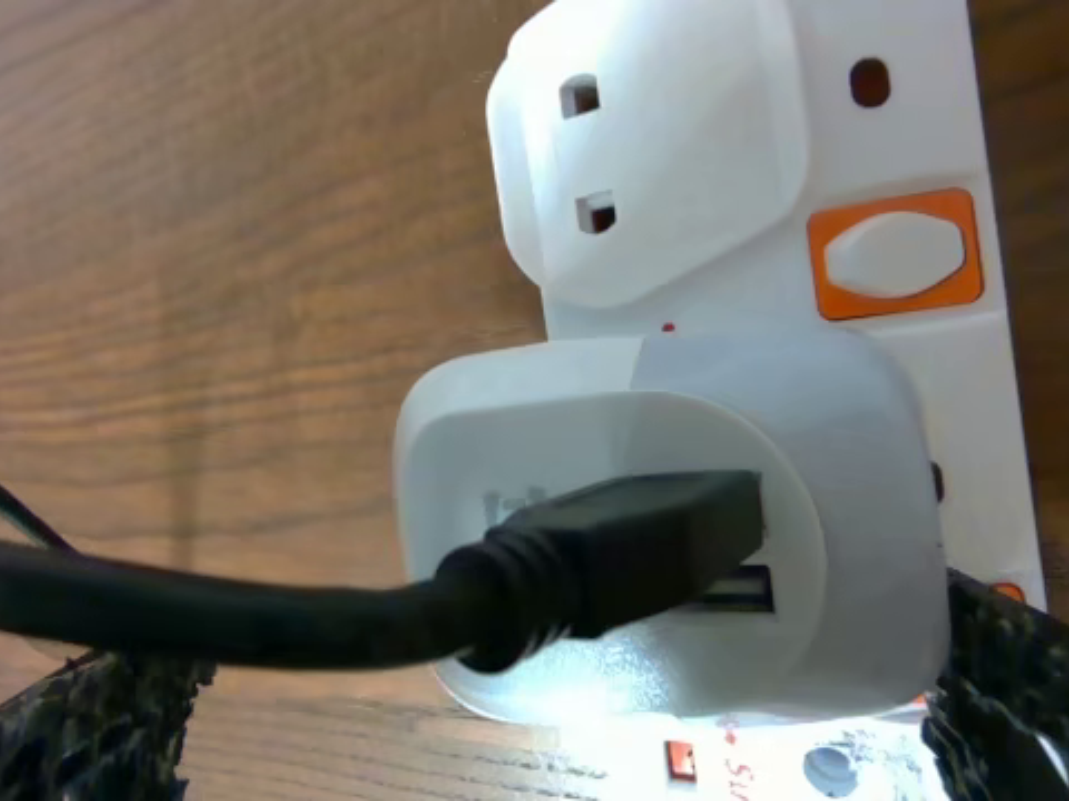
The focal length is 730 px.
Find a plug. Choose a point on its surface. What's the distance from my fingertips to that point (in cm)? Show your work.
Where the fingertips would meet: pixel (517, 662), depth ≈ 9.5 cm
Plug: pixel (646, 112), depth ≈ 10.6 cm
Forward = object depth - fingertip depth = 10.6 - 9.5 = 1.1 cm
Right of the fingertips ≈ 1.9 cm
Down from the fingertips ≈ -7.7 cm
Distance = sqrt(forward^2 + right^2 + down^2) = sqrt(1.1^2 + 1.9^2 + (-7.7)^2) = 8.0 cm
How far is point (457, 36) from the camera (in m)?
0.152
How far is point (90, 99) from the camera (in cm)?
21.0
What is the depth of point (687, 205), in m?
0.104
